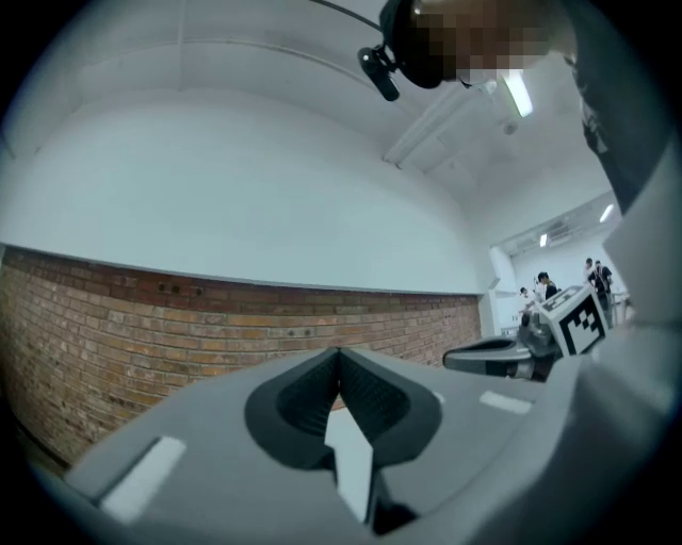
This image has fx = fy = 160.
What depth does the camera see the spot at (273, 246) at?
roughly 679mm
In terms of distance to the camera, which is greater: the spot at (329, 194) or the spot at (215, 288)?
the spot at (329, 194)
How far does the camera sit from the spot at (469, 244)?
roughly 1986mm
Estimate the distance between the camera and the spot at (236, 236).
roughly 610mm
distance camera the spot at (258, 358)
roughly 638mm
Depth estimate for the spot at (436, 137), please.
roughly 1410mm
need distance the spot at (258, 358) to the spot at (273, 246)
roughly 518mm
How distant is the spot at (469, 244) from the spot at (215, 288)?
roughly 2887mm
